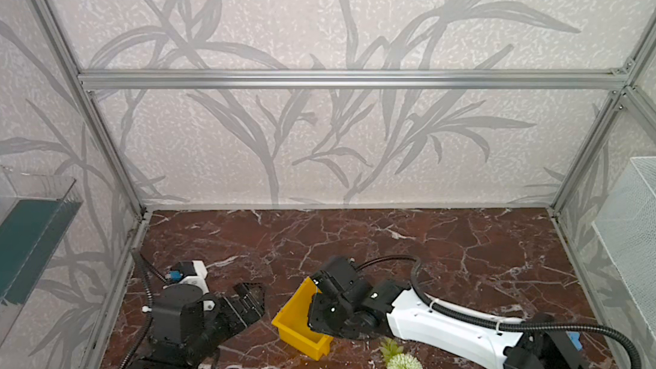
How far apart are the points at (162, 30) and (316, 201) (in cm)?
56.8
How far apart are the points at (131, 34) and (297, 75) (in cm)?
34.7
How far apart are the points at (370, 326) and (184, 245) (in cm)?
68.9
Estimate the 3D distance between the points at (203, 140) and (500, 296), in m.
0.823
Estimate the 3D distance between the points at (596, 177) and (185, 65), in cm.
102.8
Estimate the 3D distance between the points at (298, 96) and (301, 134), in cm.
10.2
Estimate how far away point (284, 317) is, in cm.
93.5
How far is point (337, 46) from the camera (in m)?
0.935
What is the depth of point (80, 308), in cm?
100.8
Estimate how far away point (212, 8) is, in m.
0.871
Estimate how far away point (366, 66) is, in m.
0.973
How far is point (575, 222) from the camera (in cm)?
121.9
